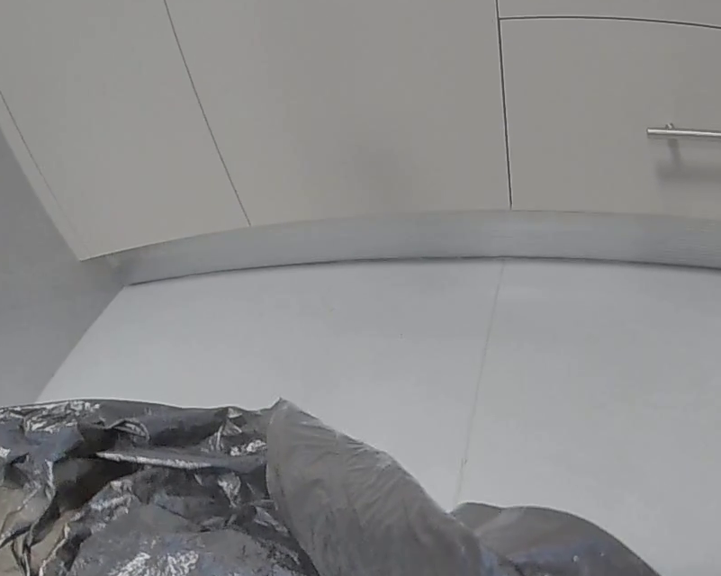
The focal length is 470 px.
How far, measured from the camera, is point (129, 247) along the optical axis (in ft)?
2.75

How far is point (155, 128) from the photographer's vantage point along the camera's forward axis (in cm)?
67.2

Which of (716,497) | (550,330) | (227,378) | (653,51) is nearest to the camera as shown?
(716,497)

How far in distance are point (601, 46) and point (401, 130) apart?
9.36 inches

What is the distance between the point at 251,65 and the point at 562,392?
1.714ft

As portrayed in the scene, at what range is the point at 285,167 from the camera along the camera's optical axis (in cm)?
64.9

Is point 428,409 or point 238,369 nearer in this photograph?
point 428,409

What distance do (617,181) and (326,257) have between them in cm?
45.9

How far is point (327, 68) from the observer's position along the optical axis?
551 mm

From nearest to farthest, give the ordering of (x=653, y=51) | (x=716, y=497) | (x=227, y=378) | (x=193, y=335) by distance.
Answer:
(x=716, y=497)
(x=653, y=51)
(x=227, y=378)
(x=193, y=335)

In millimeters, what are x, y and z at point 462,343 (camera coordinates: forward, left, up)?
(560, -121, -64)

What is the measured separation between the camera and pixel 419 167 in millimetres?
585

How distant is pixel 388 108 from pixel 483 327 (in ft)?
0.93

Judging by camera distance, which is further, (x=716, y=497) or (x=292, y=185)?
(x=292, y=185)

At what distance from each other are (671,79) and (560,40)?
4.67 inches

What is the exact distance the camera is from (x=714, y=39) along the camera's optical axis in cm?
36.8

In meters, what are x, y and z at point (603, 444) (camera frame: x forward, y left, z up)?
(0.388, -0.230, -0.144)

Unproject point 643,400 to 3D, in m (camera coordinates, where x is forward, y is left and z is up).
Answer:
(0.413, -0.289, -0.106)

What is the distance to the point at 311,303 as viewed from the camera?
72.2 cm

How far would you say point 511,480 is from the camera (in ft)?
1.28

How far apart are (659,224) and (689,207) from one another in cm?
6.7

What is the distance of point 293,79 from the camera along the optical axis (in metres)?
0.57

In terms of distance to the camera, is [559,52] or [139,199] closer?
[559,52]
